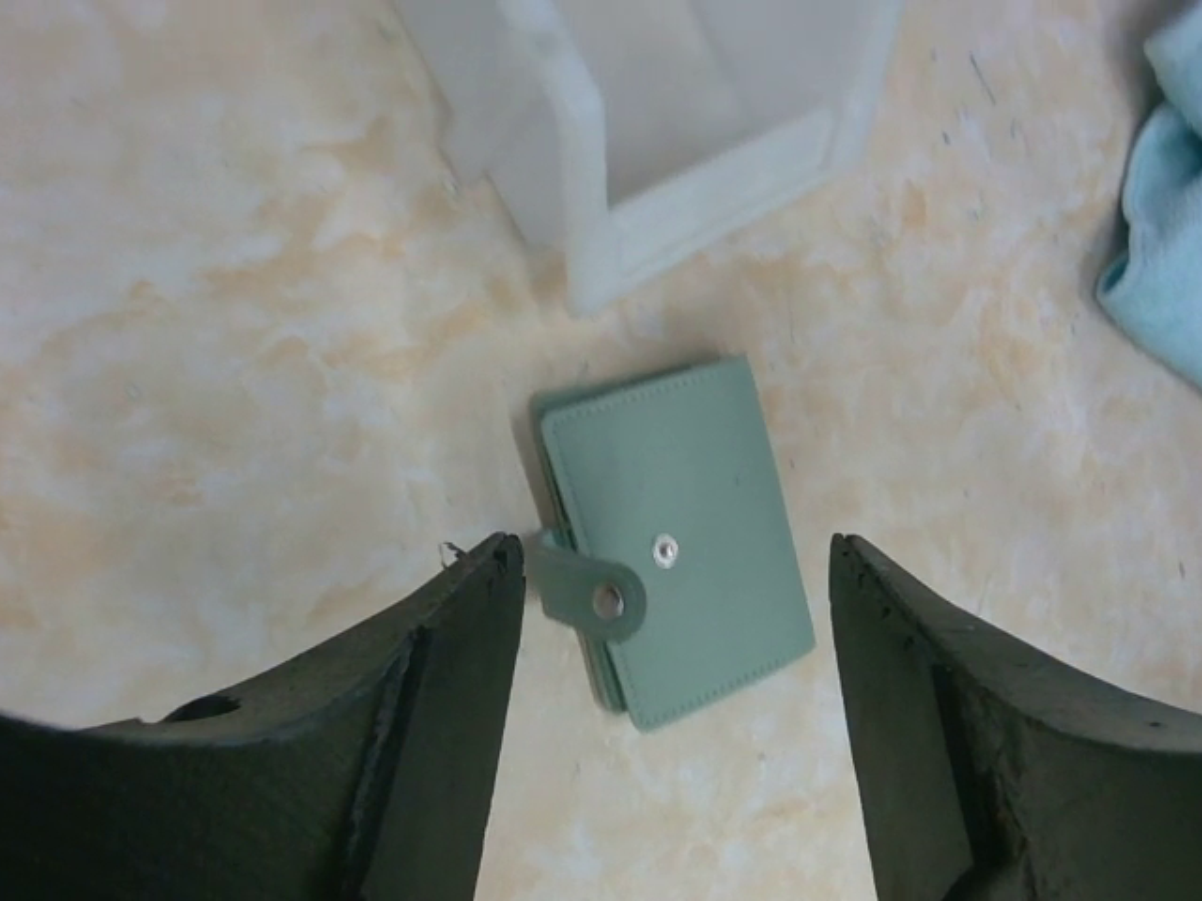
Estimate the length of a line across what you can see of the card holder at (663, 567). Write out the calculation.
True size ~ 10.6 cm
Edges: (621, 383), (696, 709)
Size in the image = sqrt((696 - 621)**2 + (709 - 383)**2) = 335 px
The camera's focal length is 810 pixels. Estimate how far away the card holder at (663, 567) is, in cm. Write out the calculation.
Distance from the camera = focal length * true size / size in the image = 810 * 10.6 / 335 = 25.6 cm
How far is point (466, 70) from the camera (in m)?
0.234
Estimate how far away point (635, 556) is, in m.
0.251
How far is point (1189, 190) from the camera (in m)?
0.392
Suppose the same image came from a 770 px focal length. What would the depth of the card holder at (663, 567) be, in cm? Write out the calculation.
Distance from the camera = focal length * true size / size in the image = 770 * 10.6 / 335 = 24.4 cm
